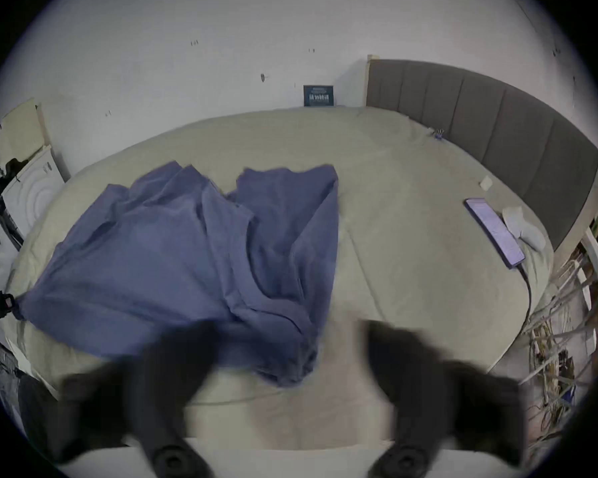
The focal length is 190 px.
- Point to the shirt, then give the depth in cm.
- x=296, y=368, 15 centimetres
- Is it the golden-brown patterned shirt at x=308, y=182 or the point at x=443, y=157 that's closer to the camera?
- I can't find the golden-brown patterned shirt in this picture.
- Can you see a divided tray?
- No
